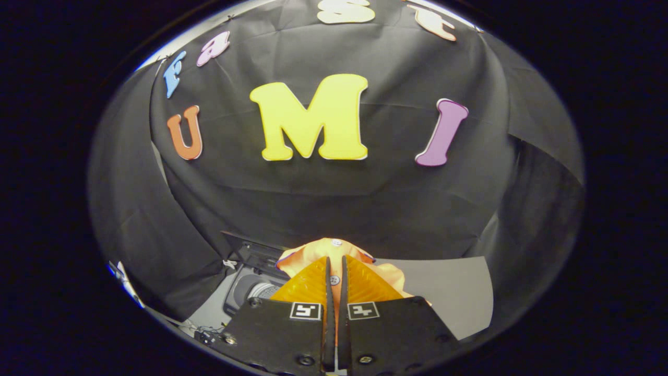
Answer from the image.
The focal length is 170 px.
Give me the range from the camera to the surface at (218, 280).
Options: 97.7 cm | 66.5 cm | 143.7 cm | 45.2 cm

97.7 cm

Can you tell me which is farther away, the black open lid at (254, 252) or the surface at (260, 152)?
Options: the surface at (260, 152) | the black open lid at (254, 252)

the surface at (260, 152)

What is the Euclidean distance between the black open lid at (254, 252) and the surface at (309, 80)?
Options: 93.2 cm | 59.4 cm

59.4 cm

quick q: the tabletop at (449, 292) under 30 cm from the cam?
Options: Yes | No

No

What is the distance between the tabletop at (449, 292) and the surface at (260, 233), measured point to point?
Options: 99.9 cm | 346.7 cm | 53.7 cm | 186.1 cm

99.9 cm

